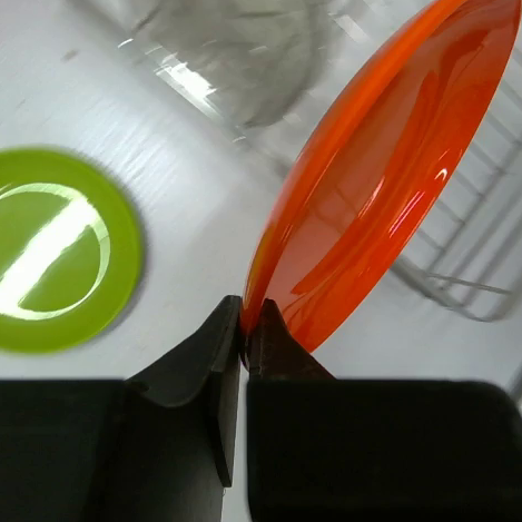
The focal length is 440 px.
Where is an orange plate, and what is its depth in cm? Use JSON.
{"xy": [378, 159], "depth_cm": 18.6}
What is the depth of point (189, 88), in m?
0.351
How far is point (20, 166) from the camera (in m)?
0.318
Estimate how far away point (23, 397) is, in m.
0.033
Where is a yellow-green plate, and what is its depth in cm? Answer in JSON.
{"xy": [32, 240], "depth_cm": 33.0}
